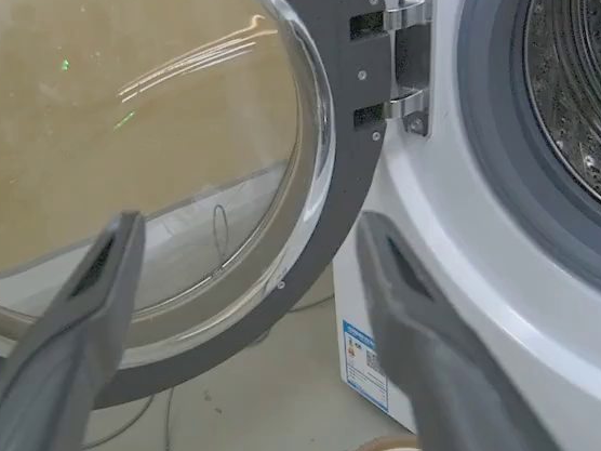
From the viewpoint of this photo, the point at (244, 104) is 362 millimeters away.
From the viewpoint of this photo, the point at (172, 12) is 324 millimeters away.
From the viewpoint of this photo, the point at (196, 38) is 335 millimeters away.
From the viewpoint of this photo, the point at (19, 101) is 305 millimeters away.
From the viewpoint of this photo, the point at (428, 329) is 86 millimeters away.
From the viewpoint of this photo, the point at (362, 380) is 727 millimeters away.
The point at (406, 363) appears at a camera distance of 89 millimeters.
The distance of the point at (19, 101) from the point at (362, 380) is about 566 millimeters.
